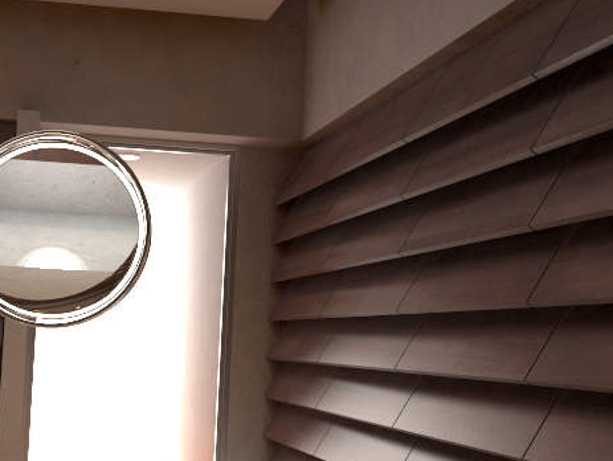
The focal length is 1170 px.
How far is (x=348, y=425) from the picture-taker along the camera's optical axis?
4623 mm

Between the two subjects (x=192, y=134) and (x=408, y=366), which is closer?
(x=408, y=366)

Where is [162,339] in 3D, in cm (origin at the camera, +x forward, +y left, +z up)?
(570, 70, -53)

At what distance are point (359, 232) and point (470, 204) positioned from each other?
115 centimetres

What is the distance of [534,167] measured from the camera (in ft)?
10.6

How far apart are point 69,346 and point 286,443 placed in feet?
3.83

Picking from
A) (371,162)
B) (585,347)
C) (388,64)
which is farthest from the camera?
(371,162)

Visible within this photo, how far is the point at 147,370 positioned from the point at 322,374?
3.44 ft

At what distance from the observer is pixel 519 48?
10.8 ft

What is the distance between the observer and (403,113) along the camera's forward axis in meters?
4.24

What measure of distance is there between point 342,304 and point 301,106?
1.39 m

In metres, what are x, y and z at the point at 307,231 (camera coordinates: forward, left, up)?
(5.17, 0.00, 0.00)

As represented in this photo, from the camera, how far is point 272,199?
5870mm

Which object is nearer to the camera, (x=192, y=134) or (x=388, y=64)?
(x=388, y=64)

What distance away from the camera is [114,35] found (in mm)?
5491

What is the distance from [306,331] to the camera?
5.33m

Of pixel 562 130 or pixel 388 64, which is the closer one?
pixel 562 130

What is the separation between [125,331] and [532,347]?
3.01 meters

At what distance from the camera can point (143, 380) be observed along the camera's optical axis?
566 centimetres

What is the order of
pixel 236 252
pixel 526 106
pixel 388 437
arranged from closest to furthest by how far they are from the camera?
1. pixel 526 106
2. pixel 388 437
3. pixel 236 252

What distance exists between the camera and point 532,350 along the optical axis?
3.01 m

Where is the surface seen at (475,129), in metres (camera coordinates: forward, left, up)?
(3.60, -0.50, 0.30)

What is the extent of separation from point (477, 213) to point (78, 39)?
2687 mm
